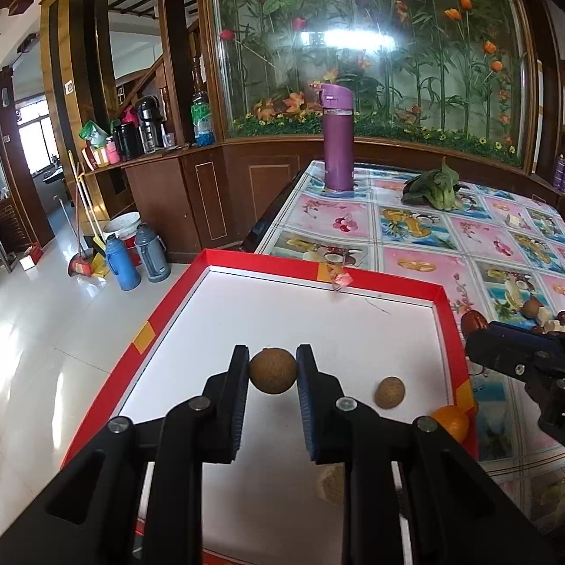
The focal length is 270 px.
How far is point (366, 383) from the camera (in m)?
0.188
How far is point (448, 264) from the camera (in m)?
0.302
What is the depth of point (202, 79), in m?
1.133
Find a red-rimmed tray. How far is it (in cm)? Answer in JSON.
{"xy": [169, 313], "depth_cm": 23.4}
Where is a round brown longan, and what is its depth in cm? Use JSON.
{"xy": [272, 371], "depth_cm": 10.7}
